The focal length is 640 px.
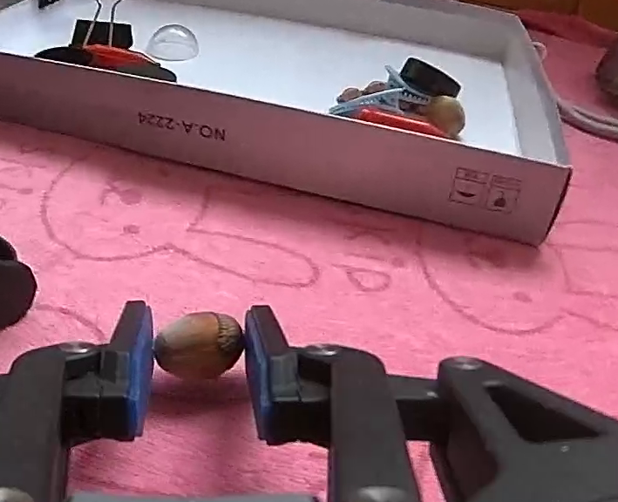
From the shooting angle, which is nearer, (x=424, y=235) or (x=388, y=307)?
(x=388, y=307)

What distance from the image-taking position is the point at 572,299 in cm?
22.7

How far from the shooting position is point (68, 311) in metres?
0.19

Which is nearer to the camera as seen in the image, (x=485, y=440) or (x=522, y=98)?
(x=485, y=440)

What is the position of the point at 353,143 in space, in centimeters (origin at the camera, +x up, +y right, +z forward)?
(4.0, 1.7, 24.0)

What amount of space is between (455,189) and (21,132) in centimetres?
18.5

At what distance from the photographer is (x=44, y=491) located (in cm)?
6.0

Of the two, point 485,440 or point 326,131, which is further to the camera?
point 326,131

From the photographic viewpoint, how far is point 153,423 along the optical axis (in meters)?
0.16

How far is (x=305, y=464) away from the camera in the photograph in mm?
159

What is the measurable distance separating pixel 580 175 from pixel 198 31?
252 millimetres

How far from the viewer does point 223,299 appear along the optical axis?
0.667 ft

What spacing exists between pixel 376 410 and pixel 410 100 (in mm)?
268

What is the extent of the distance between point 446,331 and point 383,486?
144mm

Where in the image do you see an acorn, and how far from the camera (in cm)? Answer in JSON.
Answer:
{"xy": [199, 344], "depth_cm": 14.9}

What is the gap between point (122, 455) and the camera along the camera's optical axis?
0.494 ft

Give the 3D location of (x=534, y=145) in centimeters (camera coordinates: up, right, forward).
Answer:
(4.7, 10.9, 29.4)

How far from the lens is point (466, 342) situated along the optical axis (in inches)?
7.98
